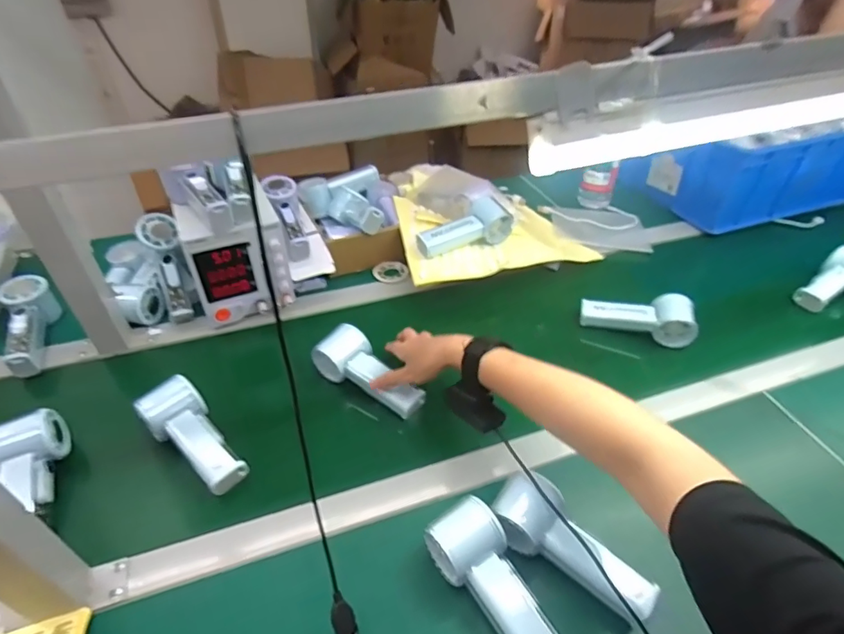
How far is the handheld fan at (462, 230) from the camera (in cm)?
76.4
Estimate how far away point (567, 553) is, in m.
0.415
